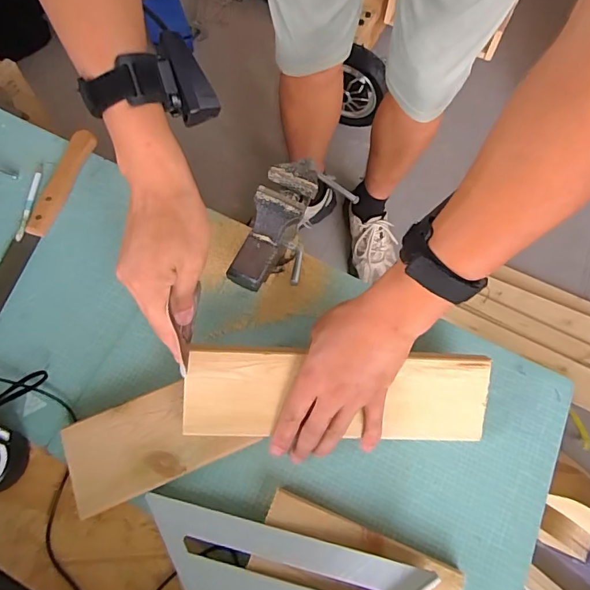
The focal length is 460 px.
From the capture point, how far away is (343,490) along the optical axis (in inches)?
17.64

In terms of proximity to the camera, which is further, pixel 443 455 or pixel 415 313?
pixel 443 455

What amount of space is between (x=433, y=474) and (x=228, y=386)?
21.9cm

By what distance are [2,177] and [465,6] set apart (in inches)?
22.94

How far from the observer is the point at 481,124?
119.9 cm

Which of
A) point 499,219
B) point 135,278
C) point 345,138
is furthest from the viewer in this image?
point 345,138

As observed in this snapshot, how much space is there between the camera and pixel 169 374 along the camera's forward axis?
474mm

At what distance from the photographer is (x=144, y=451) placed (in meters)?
0.440

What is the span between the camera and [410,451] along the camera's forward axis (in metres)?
0.466

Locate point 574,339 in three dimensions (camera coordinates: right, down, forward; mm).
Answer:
(623, 97, 1025)

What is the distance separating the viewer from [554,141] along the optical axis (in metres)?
0.235

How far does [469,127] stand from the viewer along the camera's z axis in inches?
47.55

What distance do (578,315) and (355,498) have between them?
0.864 meters

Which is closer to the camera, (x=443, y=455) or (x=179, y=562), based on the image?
(x=179, y=562)

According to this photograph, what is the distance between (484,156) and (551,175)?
0.156 feet

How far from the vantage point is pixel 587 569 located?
0.706 metres

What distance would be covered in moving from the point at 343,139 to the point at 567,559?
3.208ft

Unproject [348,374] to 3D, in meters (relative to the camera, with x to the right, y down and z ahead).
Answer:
(0.045, 0.066, 0.387)

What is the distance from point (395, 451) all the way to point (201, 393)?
200 millimetres

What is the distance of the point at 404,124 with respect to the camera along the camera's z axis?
0.740 metres

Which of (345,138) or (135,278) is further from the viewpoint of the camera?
(345,138)

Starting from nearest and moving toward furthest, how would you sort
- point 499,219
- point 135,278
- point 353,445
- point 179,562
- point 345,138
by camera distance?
1. point 499,219
2. point 135,278
3. point 179,562
4. point 353,445
5. point 345,138

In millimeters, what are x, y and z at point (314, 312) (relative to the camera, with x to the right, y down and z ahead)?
(21, 18, 494)
